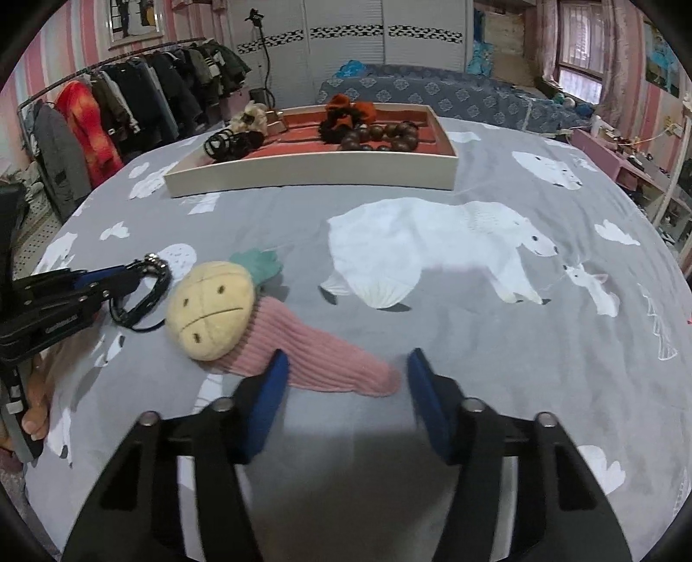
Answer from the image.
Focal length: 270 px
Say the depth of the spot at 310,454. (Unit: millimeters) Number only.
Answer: 98
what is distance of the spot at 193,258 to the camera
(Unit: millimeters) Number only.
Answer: 193
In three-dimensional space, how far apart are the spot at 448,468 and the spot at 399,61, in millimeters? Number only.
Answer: 3661
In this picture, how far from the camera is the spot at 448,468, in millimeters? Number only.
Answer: 88
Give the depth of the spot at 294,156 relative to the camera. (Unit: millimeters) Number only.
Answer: 223
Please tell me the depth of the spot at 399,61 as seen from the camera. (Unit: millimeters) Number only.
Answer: 2360
